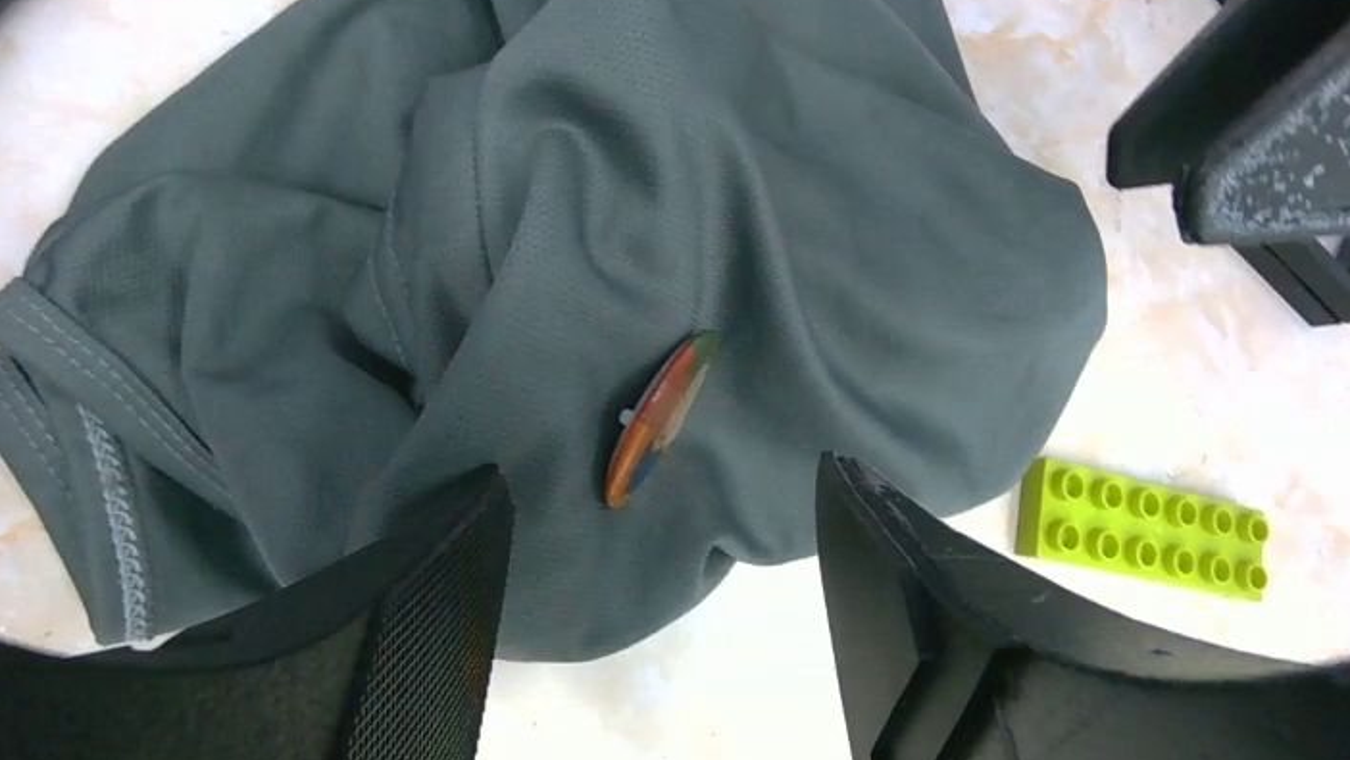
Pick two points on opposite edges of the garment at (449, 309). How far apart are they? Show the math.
Physical span: about 25.6 cm
Opposite edges: (22, 482), (971, 98)
Span in the image = sqrt((971 - 22)^2 + (482 - 98)^2) = 1024 px
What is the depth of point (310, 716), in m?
0.070
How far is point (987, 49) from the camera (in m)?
0.288
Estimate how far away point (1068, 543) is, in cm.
26.0
